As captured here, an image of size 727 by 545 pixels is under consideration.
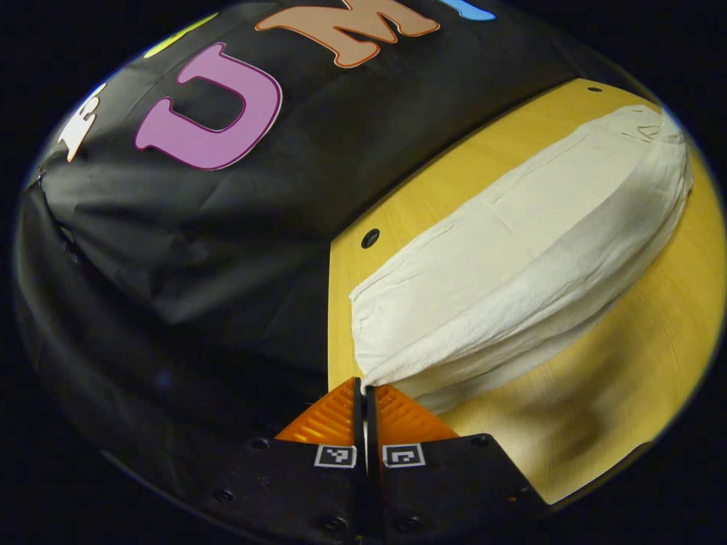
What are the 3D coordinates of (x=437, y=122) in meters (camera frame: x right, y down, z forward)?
(0.161, -0.379, 0.421)

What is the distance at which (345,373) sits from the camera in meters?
0.343

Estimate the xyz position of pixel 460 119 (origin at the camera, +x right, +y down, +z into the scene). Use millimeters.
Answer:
(219, -402, 418)

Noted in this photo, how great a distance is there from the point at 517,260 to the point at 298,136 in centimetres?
43.3

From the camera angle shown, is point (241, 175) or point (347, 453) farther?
point (241, 175)

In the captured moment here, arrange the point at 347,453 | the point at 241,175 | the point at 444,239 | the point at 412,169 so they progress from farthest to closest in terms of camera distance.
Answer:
1. the point at 412,169
2. the point at 241,175
3. the point at 444,239
4. the point at 347,453

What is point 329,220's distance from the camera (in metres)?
0.568

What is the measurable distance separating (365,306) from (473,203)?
25.4 centimetres

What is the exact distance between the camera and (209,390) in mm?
410

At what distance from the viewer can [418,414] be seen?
97 mm

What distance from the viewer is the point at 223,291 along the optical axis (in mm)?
559

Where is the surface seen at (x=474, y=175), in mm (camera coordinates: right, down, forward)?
(199, -199, 373)

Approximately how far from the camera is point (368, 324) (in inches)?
14.09

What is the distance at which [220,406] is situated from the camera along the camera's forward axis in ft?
1.312

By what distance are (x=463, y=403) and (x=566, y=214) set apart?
0.272 m

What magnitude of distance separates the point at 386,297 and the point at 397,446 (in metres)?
0.300

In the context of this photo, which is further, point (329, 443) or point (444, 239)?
point (444, 239)

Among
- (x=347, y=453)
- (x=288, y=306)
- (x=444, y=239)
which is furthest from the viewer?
(x=288, y=306)

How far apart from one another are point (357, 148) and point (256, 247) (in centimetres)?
34.5

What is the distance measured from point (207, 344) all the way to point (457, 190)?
732 millimetres

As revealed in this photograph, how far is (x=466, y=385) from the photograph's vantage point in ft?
0.616

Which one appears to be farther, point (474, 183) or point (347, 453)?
point (474, 183)

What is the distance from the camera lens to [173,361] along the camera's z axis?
1.297ft
